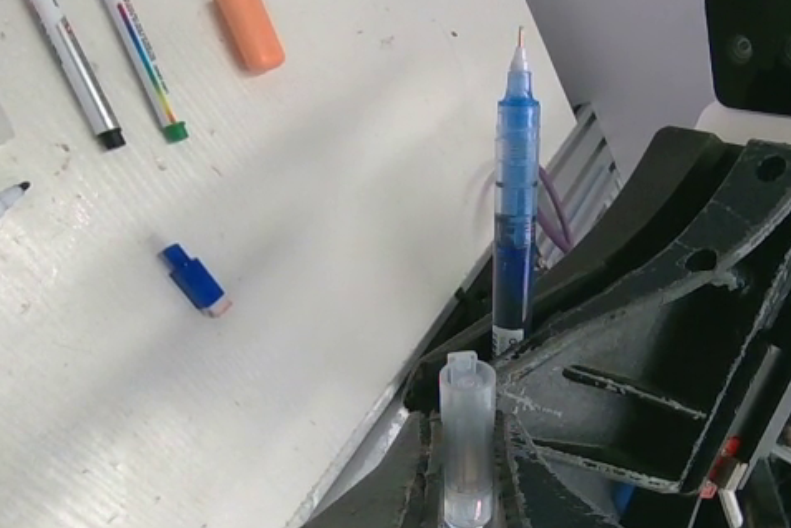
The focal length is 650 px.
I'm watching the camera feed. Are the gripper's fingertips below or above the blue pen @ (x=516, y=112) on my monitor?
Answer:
Below.
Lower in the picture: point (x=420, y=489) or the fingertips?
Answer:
Point (x=420, y=489).
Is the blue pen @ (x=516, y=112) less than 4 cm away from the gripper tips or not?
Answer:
No.
